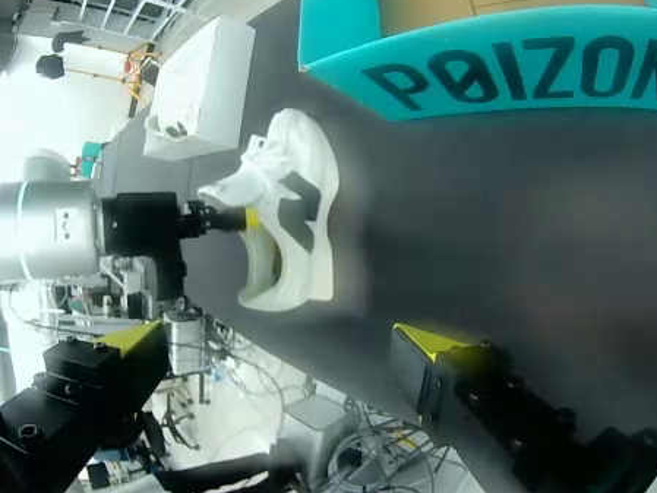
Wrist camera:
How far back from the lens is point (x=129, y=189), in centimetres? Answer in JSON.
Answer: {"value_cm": 120.2}
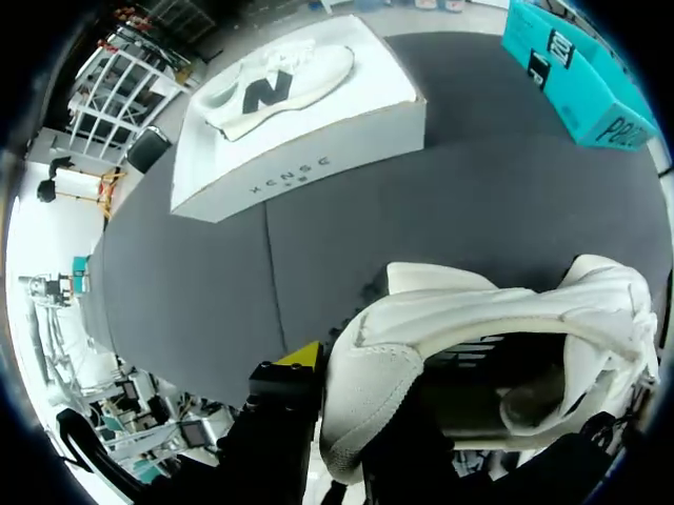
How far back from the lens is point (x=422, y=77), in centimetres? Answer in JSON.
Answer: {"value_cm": 26.3}
